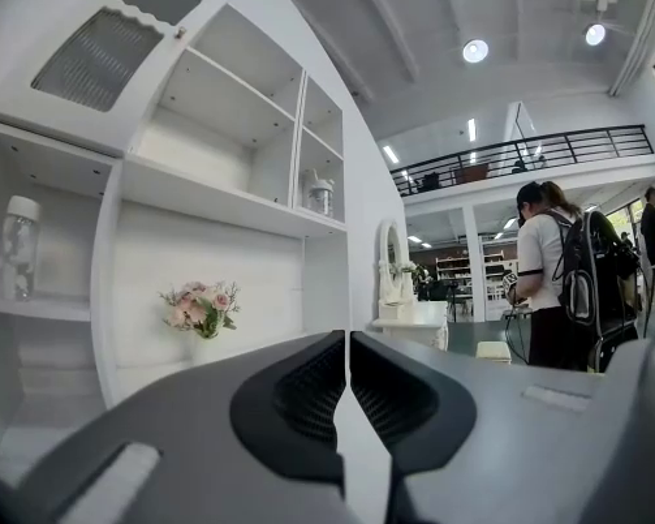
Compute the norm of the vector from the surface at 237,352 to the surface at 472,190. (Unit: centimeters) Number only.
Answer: 417.2
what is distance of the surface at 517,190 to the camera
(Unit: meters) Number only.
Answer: 2.516
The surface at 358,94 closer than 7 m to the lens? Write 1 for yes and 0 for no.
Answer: 1
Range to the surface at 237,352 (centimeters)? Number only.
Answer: 60.4
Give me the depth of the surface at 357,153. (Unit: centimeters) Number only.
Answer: 137.9
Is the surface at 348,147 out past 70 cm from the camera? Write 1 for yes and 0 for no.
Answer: 1
